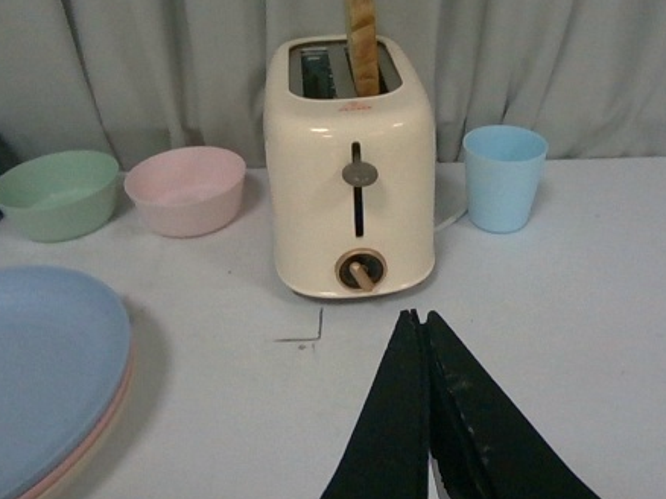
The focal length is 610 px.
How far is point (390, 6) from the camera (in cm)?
57.3
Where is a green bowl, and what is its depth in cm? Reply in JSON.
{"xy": [60, 190], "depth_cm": 64.4}
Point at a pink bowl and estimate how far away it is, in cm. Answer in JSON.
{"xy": [198, 175], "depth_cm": 65.2}
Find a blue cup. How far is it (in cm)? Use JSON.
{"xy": [499, 183], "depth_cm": 54.6}
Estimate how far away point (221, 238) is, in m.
0.578
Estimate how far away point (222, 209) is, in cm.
57.9
